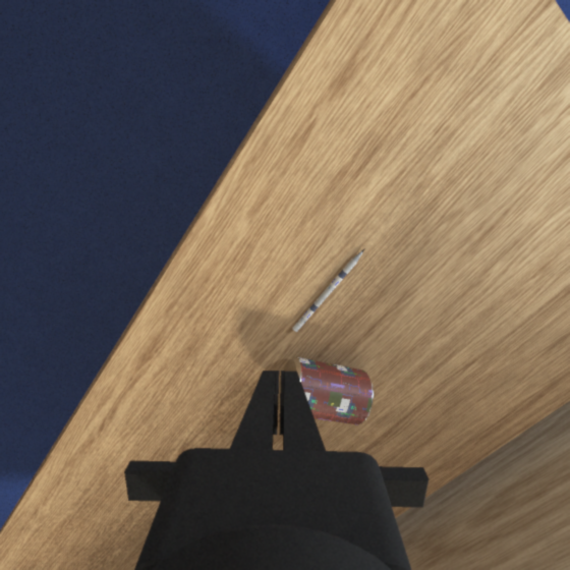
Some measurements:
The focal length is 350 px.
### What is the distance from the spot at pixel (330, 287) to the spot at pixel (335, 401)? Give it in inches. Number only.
6

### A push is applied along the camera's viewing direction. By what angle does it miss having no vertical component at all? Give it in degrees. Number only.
58

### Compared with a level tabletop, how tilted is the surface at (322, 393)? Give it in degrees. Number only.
39

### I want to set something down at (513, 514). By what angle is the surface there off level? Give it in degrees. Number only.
90

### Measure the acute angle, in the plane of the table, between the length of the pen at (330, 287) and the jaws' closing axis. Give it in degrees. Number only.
56

